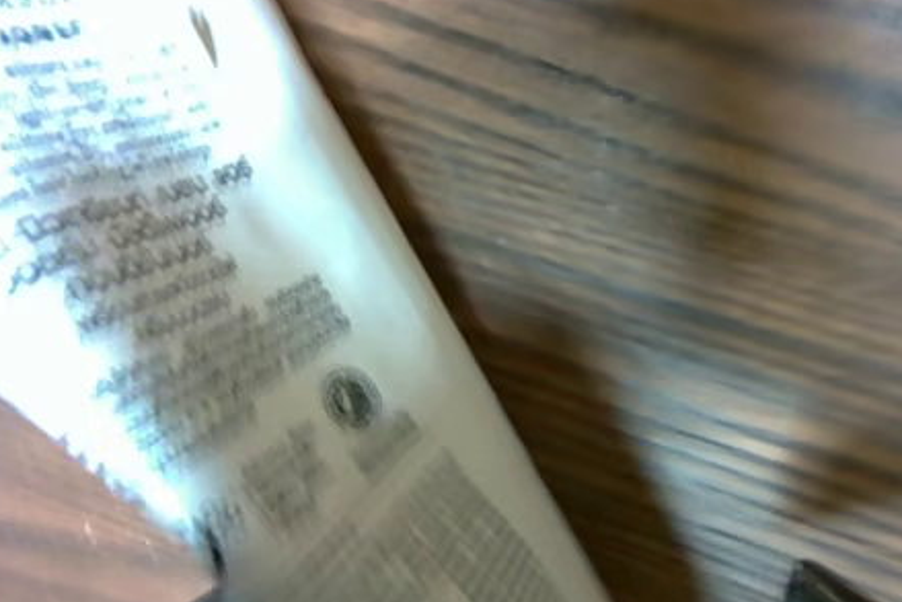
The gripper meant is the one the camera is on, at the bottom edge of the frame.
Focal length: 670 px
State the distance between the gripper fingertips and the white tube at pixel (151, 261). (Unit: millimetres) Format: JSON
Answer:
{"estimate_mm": 65}
